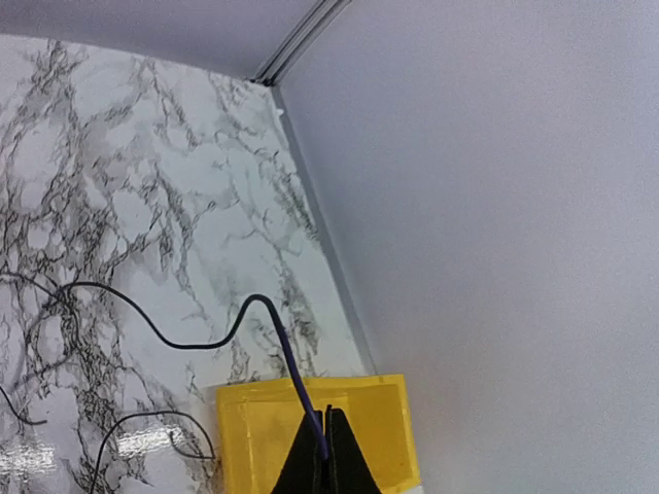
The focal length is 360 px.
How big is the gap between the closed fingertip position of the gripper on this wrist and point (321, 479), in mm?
29

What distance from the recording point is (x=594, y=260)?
0.259 m

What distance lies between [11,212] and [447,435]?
511 millimetres

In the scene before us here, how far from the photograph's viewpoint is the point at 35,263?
23.2 centimetres

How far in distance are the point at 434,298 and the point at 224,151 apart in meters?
0.314

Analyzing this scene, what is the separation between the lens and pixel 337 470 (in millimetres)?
63

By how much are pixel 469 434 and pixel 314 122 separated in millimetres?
486

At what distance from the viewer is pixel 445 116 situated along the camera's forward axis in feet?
1.230

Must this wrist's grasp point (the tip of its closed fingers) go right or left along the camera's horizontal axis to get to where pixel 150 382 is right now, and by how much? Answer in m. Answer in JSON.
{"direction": "left", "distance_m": 0.143}

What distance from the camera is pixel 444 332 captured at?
1.231 feet

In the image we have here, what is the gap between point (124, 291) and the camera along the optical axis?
0.278 m

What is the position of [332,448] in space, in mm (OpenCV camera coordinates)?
(3, 47, 72)

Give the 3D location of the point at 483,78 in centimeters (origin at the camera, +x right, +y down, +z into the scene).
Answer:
(18.0, -18.4, 33.7)

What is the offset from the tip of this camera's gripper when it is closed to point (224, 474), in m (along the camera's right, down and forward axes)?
(-0.078, 0.132, 0.142)

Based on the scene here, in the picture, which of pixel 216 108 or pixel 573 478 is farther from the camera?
pixel 216 108

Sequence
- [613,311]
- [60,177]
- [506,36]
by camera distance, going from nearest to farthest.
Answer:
[613,311], [60,177], [506,36]

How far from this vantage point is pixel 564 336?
0.907 ft

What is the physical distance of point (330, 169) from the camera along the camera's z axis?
50.9cm

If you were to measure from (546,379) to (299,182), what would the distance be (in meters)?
0.401

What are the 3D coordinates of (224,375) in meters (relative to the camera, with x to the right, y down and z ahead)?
(-0.089, 0.121, 0.305)

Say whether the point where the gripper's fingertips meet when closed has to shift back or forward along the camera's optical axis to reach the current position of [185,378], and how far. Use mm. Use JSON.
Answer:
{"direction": "forward", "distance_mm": 187}

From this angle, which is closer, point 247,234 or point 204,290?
point 204,290

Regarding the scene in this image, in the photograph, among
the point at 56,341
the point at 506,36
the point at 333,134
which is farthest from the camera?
the point at 333,134

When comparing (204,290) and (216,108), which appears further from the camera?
(216,108)

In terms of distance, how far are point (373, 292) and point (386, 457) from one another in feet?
0.677

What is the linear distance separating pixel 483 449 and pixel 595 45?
1.462ft

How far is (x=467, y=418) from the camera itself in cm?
34.4
